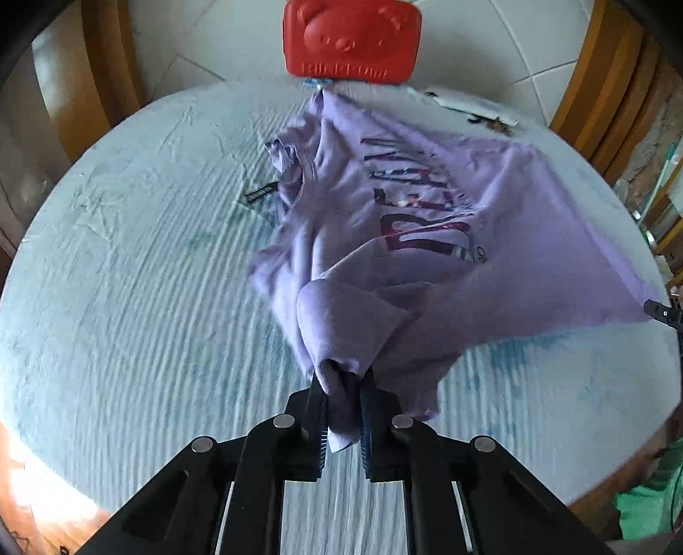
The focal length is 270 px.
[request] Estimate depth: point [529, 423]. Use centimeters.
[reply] I'd estimate 16.2cm.
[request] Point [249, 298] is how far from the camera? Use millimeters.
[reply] Maybe 217mm.
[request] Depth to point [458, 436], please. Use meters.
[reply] Somewhere near 0.160m.
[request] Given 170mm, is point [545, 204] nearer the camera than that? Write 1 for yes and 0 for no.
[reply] 0
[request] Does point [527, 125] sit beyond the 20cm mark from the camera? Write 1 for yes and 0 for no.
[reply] 1
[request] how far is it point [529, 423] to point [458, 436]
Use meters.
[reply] I'd say 0.074m.
